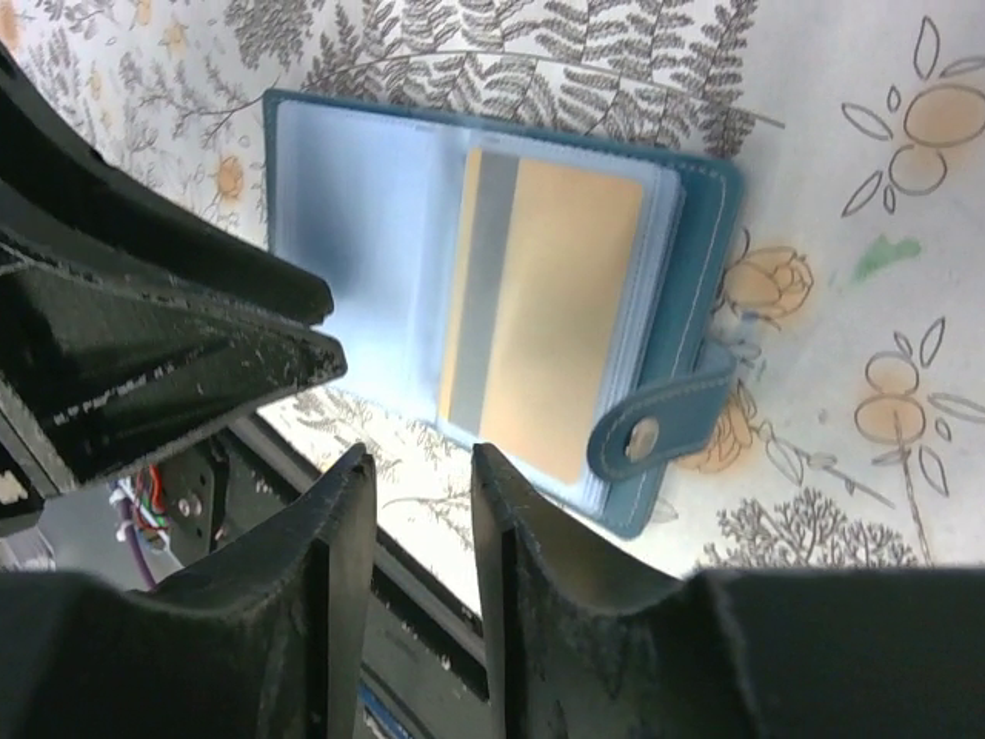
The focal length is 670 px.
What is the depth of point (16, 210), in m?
0.14
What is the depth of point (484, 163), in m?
0.18
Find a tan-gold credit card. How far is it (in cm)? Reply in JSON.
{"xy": [548, 214], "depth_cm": 17.3}
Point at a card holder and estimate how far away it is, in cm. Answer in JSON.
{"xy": [513, 245], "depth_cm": 18.3}
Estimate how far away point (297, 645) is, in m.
0.07
